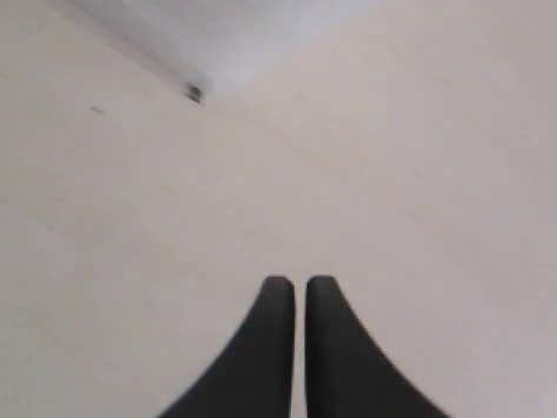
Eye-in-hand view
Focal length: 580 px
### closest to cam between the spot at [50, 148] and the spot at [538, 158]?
The spot at [50, 148]

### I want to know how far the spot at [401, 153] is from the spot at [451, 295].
9.5 cm

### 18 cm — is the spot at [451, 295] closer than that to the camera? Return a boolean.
False

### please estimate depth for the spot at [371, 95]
34.6 cm

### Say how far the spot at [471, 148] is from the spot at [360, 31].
10.5 cm

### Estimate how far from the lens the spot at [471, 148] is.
37.0 cm

